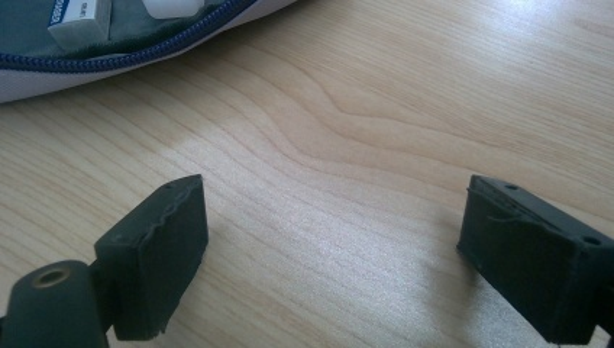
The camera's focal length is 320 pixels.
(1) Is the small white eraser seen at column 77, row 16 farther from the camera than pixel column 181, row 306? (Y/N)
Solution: Y
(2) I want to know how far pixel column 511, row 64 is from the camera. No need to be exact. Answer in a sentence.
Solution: I'd say 138 millimeters.
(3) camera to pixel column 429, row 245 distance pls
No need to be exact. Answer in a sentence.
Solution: I'd estimate 100 millimeters.
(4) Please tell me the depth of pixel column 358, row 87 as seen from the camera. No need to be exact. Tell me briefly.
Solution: 131 millimeters from the camera.
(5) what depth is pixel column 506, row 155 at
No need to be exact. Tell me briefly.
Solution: Close to 116 millimeters.
